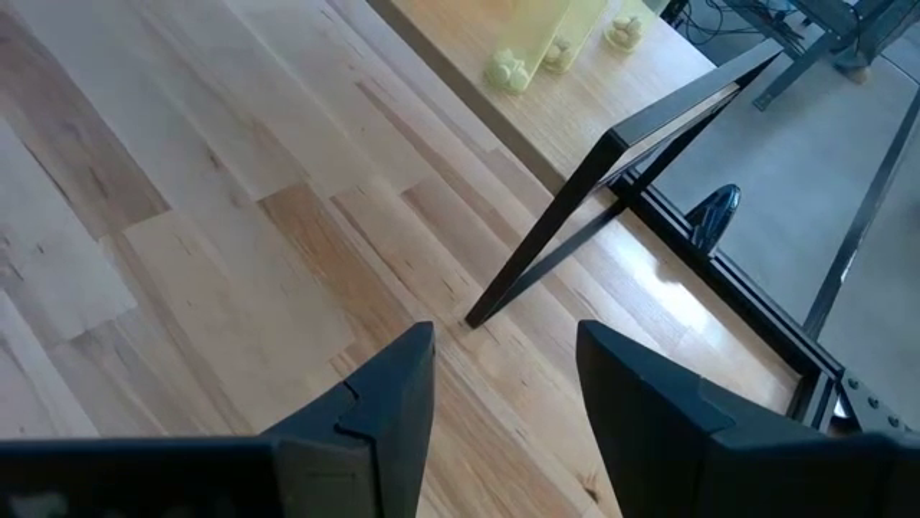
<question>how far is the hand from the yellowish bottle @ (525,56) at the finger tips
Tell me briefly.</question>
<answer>About 17.5 centimeters.</answer>
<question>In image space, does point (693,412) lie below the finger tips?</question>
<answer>Yes.</answer>
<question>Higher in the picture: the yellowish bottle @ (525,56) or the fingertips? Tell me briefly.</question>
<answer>In the picture, the yellowish bottle @ (525,56) appears higher than the fingertips.</answer>
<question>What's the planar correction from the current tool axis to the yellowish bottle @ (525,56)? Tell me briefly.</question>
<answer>Shift 1.8 centimeters right and 7.0 centimeters up.</answer>
